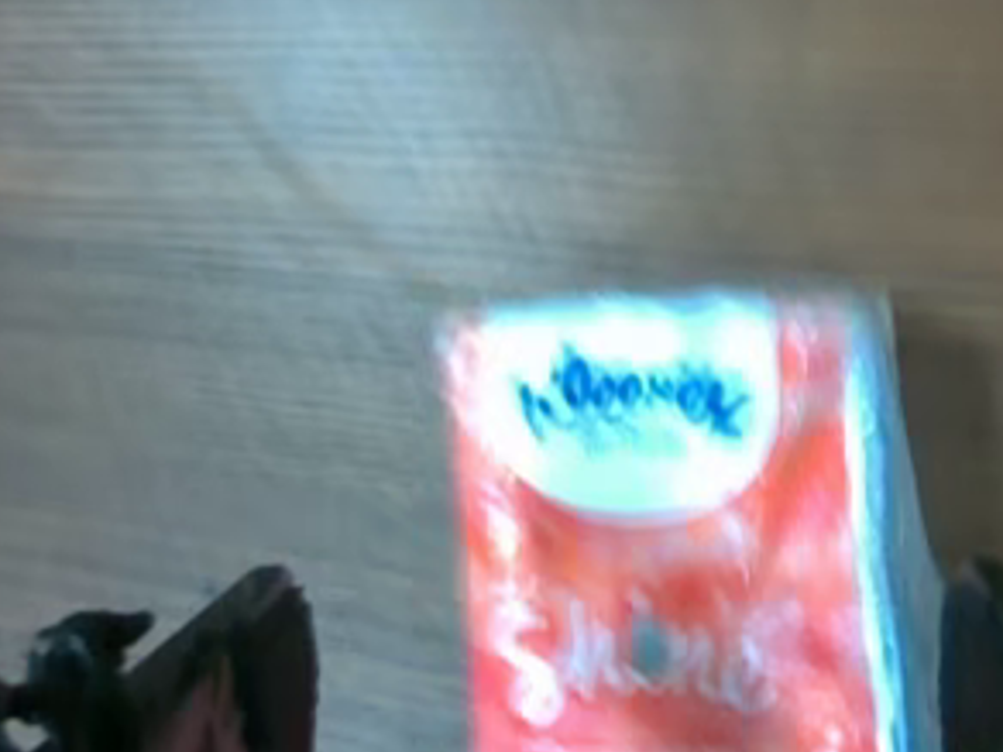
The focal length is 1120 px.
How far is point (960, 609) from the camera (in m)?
0.088
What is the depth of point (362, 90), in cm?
17.6
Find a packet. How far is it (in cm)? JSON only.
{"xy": [695, 554], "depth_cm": 12.7}
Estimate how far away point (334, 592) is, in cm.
17.1
